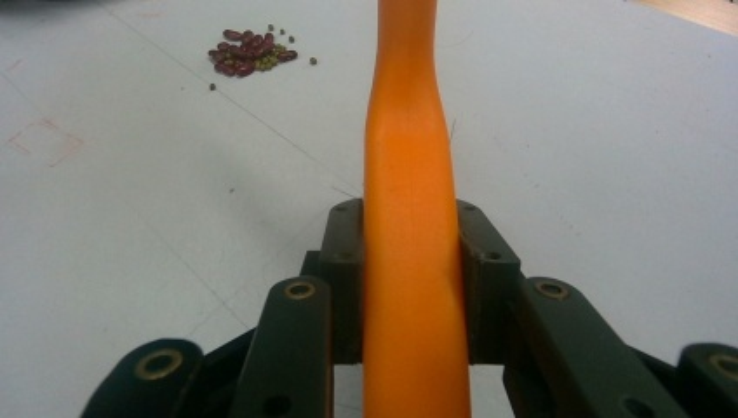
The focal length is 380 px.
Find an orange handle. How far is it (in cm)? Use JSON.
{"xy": [416, 370], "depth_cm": 7.4}
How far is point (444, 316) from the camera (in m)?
0.078
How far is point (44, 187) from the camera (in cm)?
22.0
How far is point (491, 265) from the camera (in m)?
0.075
